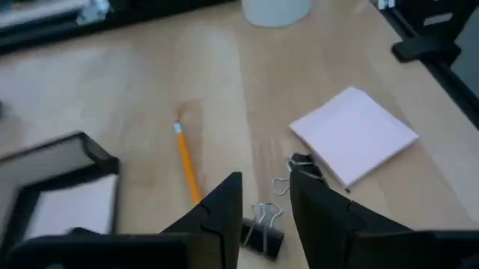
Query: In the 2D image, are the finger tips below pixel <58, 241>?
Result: No.
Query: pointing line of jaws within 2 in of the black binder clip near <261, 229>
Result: no
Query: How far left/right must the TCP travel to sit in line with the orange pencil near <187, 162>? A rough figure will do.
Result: 2 in to the left to line up with the orange pencil near <187, 162>.
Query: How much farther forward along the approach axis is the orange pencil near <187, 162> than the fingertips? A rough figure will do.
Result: Around 4 in to go.
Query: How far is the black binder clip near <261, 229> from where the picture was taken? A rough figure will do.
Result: Looks like 7 in.
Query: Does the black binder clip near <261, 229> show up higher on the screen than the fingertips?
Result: No.
